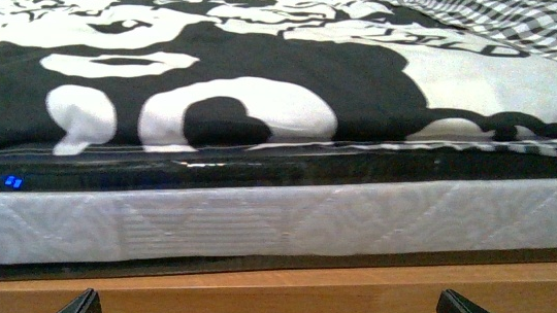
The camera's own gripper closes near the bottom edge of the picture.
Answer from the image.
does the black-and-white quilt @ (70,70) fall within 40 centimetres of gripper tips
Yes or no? yes
